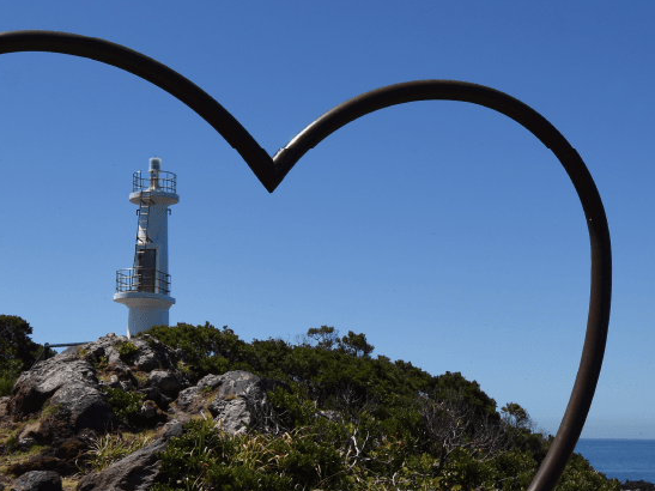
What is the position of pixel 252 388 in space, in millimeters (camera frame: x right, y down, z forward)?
(-1306, 2460, 14810)

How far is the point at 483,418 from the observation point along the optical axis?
2205 cm

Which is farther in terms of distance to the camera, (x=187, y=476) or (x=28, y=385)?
(x=28, y=385)

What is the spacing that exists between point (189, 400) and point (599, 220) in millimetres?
8609

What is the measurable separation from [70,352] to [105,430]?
3.02m

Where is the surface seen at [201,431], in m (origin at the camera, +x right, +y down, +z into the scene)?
(-1.93, 2.86, 13.12)

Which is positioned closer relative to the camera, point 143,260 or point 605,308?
point 605,308

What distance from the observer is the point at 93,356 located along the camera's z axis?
17.4 meters

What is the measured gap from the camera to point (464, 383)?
961 inches

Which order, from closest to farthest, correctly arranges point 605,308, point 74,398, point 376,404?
point 605,308 < point 74,398 < point 376,404

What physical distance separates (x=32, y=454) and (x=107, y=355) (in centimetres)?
382

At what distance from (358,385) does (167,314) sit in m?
21.0

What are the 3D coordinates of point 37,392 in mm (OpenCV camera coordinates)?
(-5281, 2691, 15260)

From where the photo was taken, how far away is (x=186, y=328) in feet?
78.2

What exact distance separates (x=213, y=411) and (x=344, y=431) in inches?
91.3

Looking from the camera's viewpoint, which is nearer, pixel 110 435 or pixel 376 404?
pixel 110 435

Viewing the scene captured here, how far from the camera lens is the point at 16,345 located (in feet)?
94.0

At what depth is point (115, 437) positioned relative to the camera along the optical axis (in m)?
14.1

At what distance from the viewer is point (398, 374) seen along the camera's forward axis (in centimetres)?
2350

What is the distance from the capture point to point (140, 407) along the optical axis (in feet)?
49.4

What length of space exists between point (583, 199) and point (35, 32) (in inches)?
233

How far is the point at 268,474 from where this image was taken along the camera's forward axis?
40.8ft

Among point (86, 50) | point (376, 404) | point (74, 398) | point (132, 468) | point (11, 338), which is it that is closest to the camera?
point (86, 50)
